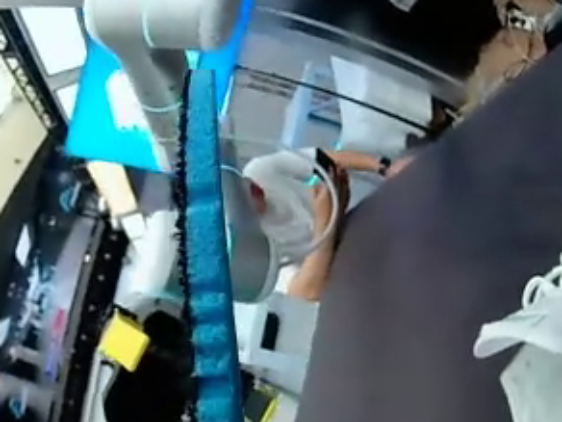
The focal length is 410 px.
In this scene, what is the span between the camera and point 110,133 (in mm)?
1651

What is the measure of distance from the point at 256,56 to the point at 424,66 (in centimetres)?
171.8

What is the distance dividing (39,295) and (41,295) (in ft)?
0.113

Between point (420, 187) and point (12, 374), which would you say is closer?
point (420, 187)

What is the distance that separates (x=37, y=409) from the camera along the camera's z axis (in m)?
5.011

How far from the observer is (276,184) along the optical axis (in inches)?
55.33

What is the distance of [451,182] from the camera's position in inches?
23.65

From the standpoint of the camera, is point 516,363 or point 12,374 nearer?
point 516,363

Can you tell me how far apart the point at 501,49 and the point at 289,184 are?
4.559 ft

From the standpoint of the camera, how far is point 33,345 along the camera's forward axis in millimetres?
5285

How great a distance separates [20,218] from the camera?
5.448m

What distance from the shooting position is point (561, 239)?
0.344m

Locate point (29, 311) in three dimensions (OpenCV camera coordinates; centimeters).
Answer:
(-396.4, 140.6, 542.0)

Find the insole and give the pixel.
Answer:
(210, 419)

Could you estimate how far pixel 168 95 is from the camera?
1.981 ft

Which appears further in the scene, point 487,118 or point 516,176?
point 487,118

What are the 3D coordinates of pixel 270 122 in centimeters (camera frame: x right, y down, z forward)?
(-10.0, -97.1, 437.8)

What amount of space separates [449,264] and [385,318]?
190mm
